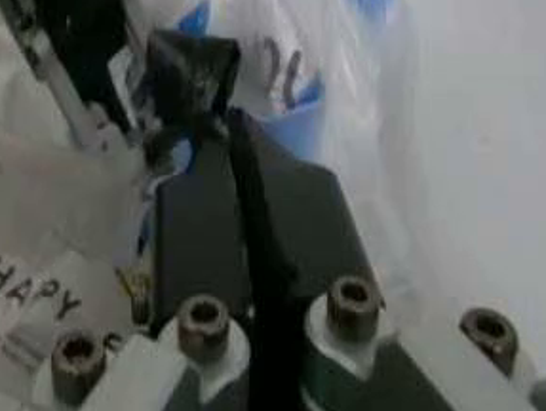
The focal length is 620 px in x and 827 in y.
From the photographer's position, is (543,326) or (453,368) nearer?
(453,368)

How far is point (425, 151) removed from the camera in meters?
0.479

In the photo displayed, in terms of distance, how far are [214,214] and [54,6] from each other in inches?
4.43

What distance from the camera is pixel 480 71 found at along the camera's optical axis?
47.0 centimetres

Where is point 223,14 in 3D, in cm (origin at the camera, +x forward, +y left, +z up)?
(44.3, 3.6, 10.3)

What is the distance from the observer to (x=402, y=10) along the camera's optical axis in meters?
0.469

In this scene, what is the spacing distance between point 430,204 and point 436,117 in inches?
1.91

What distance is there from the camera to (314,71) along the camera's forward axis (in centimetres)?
43.7

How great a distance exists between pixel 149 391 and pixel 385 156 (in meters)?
0.414

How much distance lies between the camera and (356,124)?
17.09 inches

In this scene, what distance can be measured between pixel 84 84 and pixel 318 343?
14.6 centimetres

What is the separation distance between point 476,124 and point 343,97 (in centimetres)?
10.6

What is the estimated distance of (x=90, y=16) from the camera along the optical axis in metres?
0.199

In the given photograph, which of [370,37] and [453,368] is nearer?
[453,368]

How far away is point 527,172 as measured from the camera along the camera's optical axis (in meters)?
0.475

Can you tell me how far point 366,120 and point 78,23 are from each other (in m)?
0.267

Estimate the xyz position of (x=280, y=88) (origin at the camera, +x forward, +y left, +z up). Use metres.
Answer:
(0.429, -0.004, 0.060)

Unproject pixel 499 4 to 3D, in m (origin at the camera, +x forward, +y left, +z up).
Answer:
(0.464, -0.159, 0.108)

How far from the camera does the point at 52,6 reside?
0.638 ft

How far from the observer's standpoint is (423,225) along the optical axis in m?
0.485
